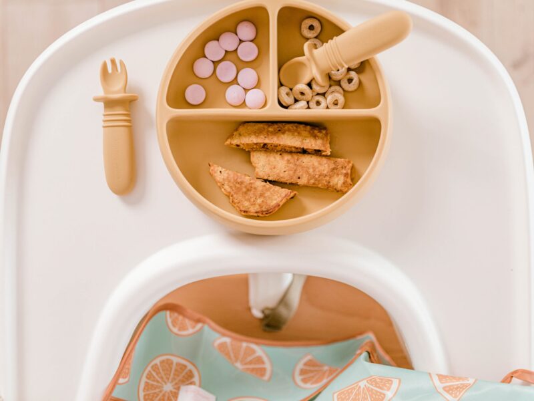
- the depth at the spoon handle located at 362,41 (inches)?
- Approx. 23.9 in
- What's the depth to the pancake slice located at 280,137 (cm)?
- Approx. 66.1 cm
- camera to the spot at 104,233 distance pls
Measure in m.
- Approx. 0.687 m
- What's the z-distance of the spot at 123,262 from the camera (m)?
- Approx. 0.687 m
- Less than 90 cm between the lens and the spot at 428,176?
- Yep
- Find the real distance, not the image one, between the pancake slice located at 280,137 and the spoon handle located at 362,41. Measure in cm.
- Approx. 10.5 cm
